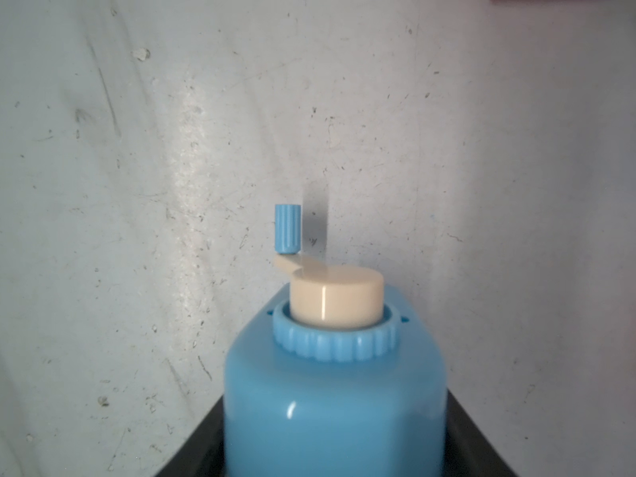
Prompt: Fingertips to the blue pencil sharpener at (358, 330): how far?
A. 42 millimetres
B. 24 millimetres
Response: A. 42 millimetres

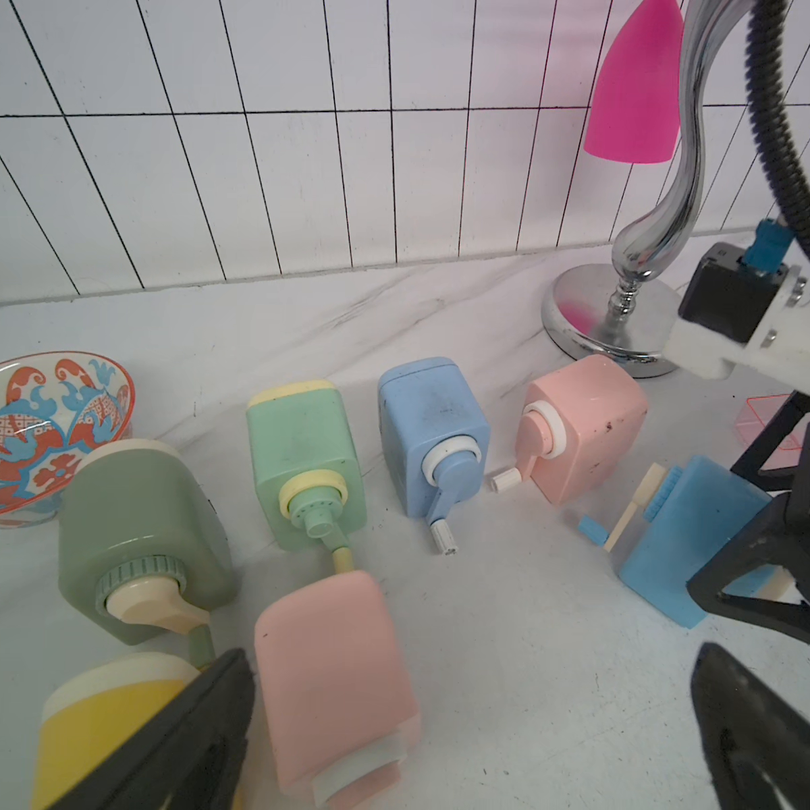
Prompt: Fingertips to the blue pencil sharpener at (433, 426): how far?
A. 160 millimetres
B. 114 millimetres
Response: A. 160 millimetres

